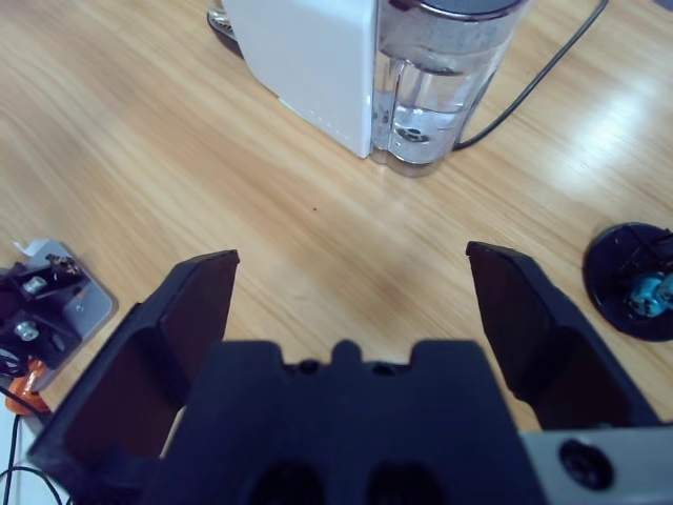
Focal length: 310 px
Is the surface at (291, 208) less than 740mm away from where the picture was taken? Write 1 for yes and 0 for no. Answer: 1
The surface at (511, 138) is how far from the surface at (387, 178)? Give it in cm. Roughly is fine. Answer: Around 14cm.
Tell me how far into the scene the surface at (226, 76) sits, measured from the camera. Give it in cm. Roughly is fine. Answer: Around 37cm.
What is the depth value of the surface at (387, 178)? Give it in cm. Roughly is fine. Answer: Around 32cm.
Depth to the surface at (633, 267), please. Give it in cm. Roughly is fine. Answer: Around 27cm.
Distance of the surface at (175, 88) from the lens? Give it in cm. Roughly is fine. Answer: Around 36cm.
